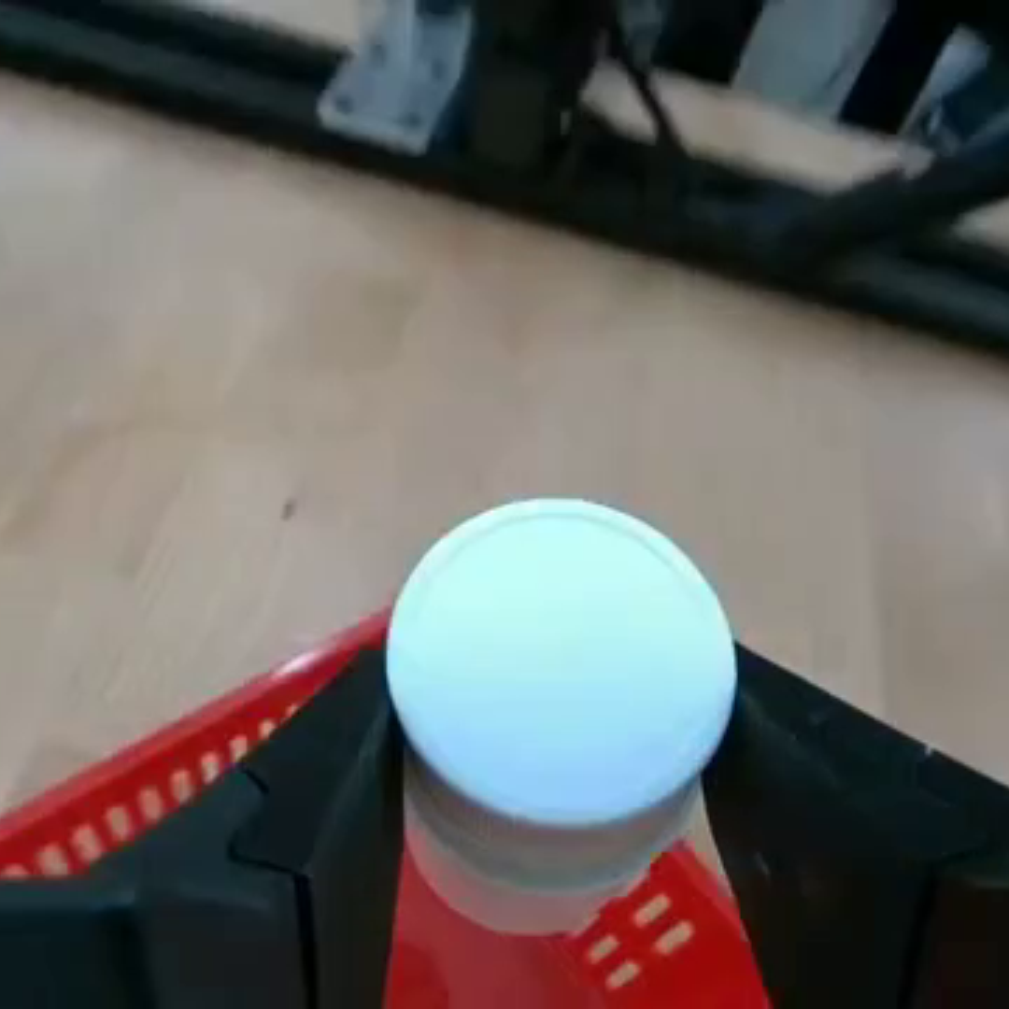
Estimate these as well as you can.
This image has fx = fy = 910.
estimated width of the round cap at <556, 640> ... 3.4 cm
measured distance the round cap at <556, 640> to the red basket at <662, 954> ... 13.8 cm
measured depth of the red basket at <662, 954> ... 19.5 cm
